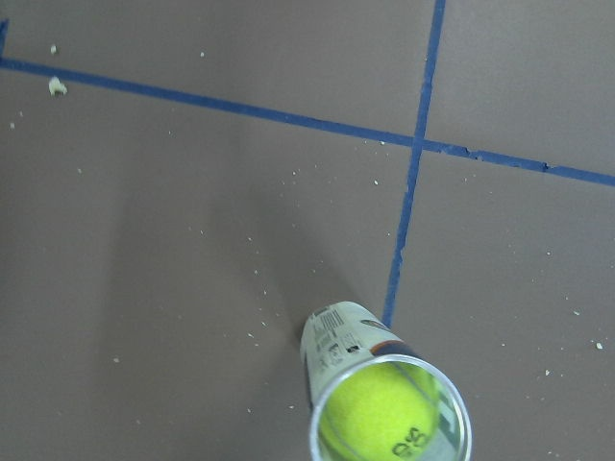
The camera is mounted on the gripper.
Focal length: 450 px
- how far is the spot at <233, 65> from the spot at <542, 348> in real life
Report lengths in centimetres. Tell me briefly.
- Somewhere around 40.2 centimeters.
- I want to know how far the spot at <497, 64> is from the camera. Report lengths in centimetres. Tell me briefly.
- 43.3 centimeters from the camera.
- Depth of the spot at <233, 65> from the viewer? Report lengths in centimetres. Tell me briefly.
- About 41.0 centimeters.
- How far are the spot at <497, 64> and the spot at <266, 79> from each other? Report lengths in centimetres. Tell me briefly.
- 22.4 centimeters or so.
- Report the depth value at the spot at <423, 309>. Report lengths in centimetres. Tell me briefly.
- Maybe 42.9 centimeters.
